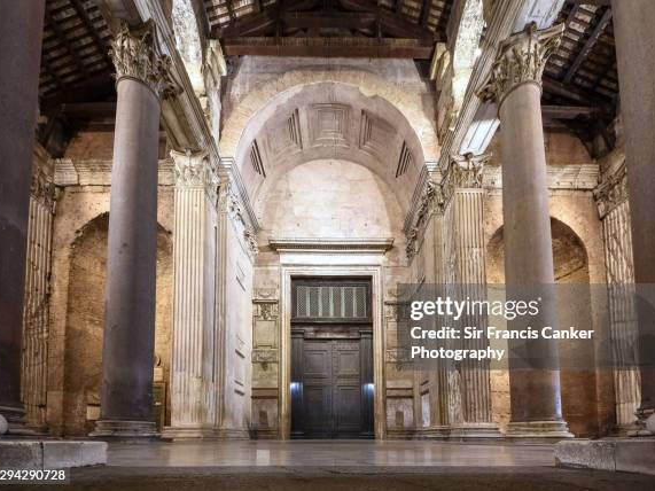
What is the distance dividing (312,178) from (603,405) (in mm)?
10055

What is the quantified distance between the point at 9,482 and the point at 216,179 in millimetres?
12676

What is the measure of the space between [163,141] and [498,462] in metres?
13.4

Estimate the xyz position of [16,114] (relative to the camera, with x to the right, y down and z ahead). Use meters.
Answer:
(-1.97, -0.83, 4.65)

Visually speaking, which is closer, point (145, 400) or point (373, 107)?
point (145, 400)

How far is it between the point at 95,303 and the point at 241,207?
398 centimetres

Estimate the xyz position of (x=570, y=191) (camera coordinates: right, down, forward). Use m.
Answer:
(5.49, -1.23, 16.48)

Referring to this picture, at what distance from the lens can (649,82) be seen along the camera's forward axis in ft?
14.9

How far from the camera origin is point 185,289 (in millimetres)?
13492

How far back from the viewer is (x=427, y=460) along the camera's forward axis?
190 inches

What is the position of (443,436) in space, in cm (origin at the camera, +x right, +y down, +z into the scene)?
(230, 379, 1450)

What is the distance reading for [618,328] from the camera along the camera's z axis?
52.1 feet

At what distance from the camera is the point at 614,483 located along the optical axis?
2969mm

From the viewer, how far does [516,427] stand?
872cm

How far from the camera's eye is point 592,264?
16.2 meters

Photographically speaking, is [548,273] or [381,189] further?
[381,189]

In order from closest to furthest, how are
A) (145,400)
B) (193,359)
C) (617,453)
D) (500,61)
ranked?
(617,453), (145,400), (500,61), (193,359)

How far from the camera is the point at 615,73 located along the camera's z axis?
1472cm

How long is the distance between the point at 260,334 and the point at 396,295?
12.8 feet

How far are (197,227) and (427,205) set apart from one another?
538 centimetres

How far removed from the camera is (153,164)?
9.04 m

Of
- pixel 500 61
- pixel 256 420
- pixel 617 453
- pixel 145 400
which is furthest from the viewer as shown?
pixel 256 420

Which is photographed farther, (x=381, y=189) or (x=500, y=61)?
(x=381, y=189)
